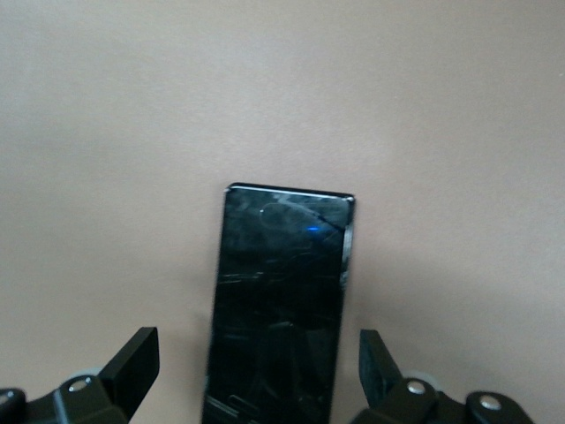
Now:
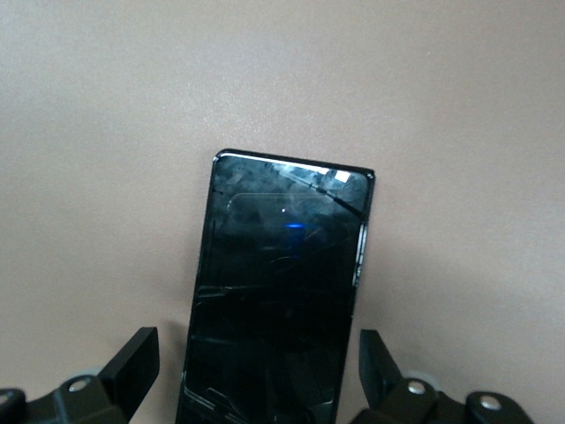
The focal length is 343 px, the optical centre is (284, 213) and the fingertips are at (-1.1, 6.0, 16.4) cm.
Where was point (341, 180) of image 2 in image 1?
[327, 204]
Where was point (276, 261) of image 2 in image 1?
[279, 270]
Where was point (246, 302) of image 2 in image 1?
[256, 304]
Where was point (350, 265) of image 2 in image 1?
[337, 272]
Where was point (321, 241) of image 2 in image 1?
[313, 254]
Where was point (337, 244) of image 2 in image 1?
[326, 255]
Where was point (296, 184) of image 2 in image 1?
[291, 209]
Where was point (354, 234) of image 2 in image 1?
[339, 247]
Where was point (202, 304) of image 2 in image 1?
[220, 306]
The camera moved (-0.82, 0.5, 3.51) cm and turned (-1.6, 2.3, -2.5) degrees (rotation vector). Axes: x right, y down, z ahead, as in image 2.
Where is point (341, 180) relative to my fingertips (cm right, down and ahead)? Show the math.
Match in image 1: (327, 204)
Lens distortion: small
Without the rotation = (327, 204) rotated by (1.6, -2.3, 2.5) degrees = (314, 196)
Shift in x = 314 - 341 = -27 px
Pixels from centre = 314 - 284 = 30 px
Depth = (focal length * move right - pixels from centre * move ahead) / shift = (343 * (-0.82) - 30 * 3.51) / (-27) = (-281.26 - 105.3) / (-27) = -386.56 / (-27) = 14.3 cm
Right of the camera = (x - centre x) * depth / focal length = (341 - 284) * 14.3 / 343 = 2.4 cm
Down from the camera = (y - centre y) * depth / focal length = (180 - 213) * 14.3 / 343 = -1.4 cm
From the fingertips = (right, down, depth) - fingertips = (2.4, -1.4, 14.3) - (-1.1, 6.0, 16.4) = (3.5, -7.4, -2.1) cm
Between the fingers? no
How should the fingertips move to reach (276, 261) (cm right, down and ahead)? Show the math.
Match in image 1: (279, 270)
Lens distortion: small
Without the rotation = (279, 270) rotated by (1.6, -2.3, 2.5) degrees = (263, 260)
Shift in x = 263 - 276 = -13 px
Pixels from centre = 263 - 284 = -21 px
Depth = (focal length * move right - pixels from centre * move ahead) / shift = (343 * (-0.82) - (-21) * 3.51) / (-13) = (-281.26 - (-73.71)) / (-13) = -207.55 / (-13) = 16.0 cm
Right of the camera = (x - centre x) * depth / focal length = (276 - 284) * 16.0 / 343 = -0.4 cm
Down from the camera = (y - centre y) * depth / focal length = (261 - 213) * 16.0 / 343 = 2.2 cm
From the fingertips = (right, down, depth) - fingertips = (-0.4, 2.2, 16.0) - (-1.1, 6.0, 16.4) = (0.7, -3.8, -0.4) cm
Between the fingers? no
